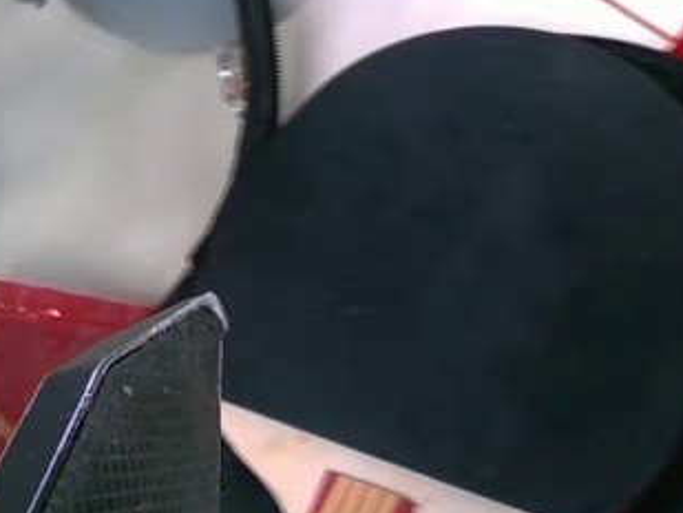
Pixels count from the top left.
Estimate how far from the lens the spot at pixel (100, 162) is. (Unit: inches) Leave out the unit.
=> 11.4
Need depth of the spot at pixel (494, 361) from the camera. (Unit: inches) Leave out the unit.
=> 8.9
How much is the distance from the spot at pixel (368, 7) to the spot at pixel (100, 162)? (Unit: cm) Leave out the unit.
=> 10.5
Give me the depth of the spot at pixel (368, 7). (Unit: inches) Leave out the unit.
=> 11.9
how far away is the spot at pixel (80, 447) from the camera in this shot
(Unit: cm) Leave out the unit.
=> 7.3
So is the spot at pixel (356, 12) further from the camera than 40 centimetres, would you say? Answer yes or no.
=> no
